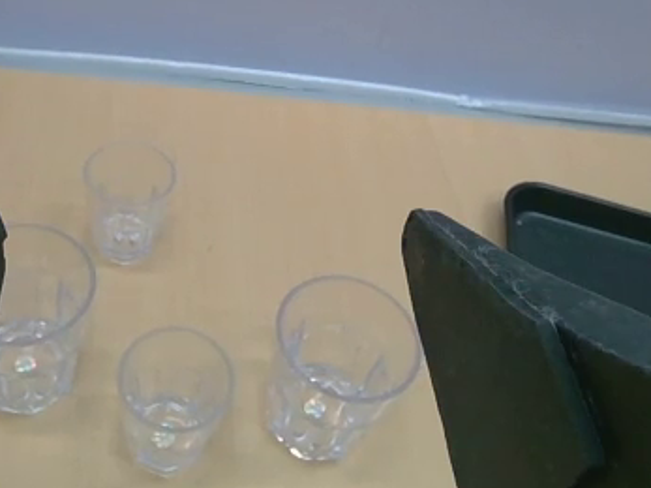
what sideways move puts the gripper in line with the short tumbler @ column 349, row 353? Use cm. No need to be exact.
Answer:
8 right
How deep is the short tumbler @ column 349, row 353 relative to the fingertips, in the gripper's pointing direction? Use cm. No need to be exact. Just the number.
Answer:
11
